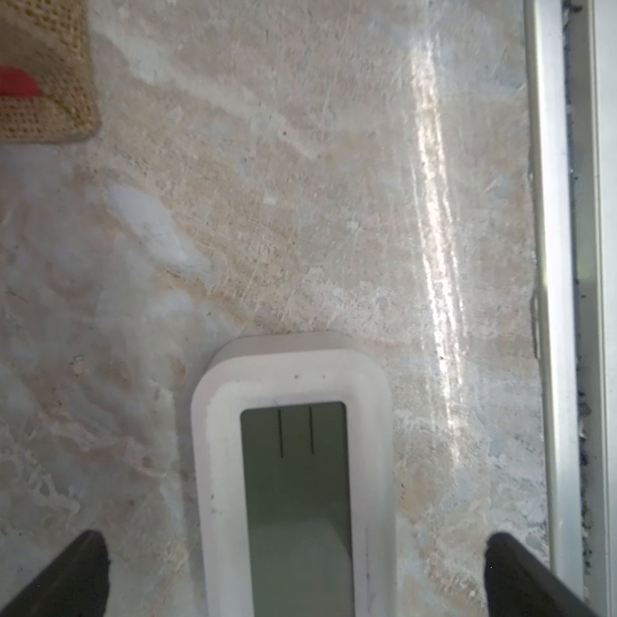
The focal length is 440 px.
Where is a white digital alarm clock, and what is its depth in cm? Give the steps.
Location: (293, 505)
Endpoints: (199, 511), (394, 495)
Span in pixels = sqrt((394 - 199)^2 + (511 - 495)^2) = 196 px
Real span: about 5.2 cm
Depth = focal length * real span / span in pixels = 440 * 5.2 / 196 = 11.7 cm
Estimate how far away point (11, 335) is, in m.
0.140
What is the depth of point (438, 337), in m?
0.144
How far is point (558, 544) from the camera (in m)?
0.156
